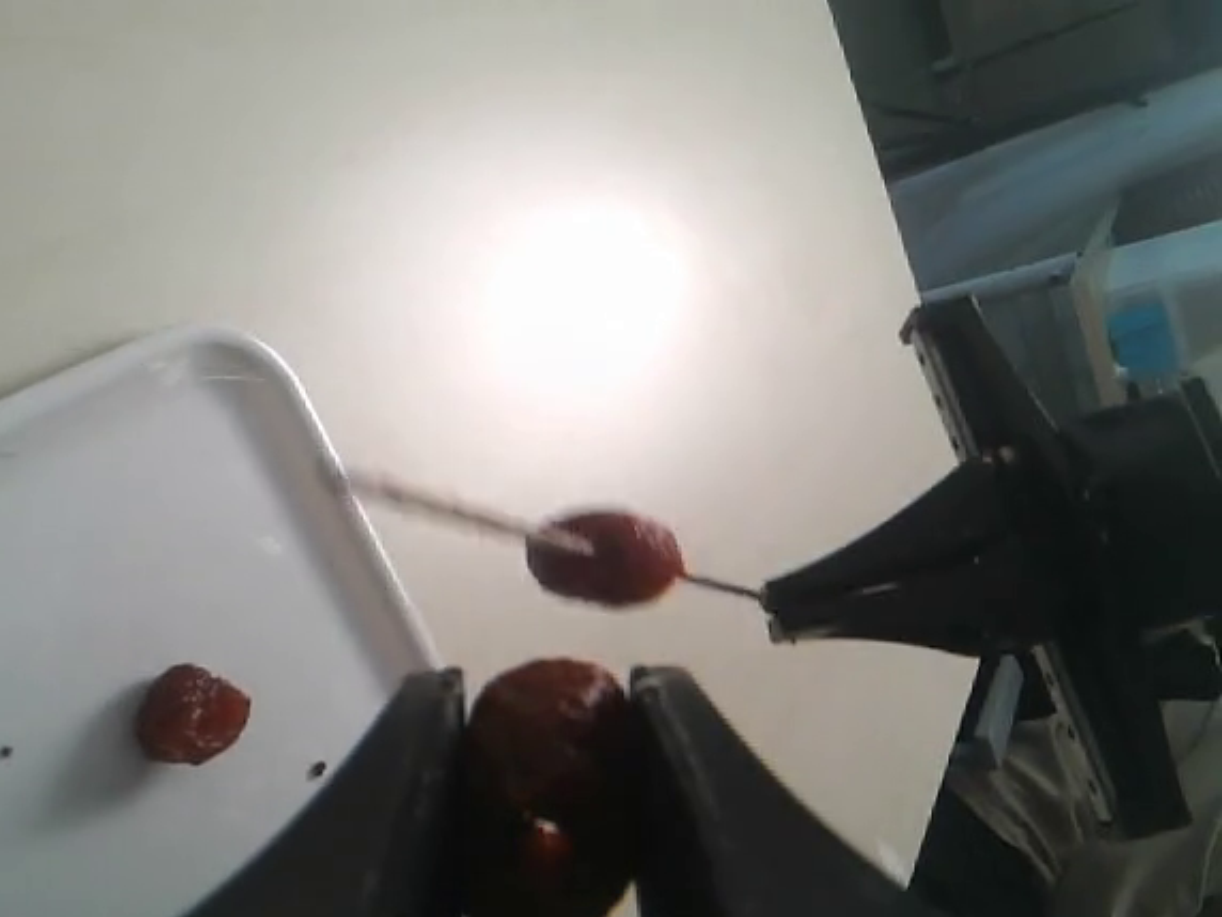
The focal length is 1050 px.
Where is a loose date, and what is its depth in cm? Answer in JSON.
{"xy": [195, 715], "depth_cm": 25.4}
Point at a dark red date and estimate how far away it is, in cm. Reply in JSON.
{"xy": [543, 804], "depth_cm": 9.9}
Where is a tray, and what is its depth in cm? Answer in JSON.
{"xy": [69, 554], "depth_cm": 25.5}
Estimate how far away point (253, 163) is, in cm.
33.0
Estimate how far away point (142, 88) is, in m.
0.30
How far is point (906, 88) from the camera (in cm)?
323.6
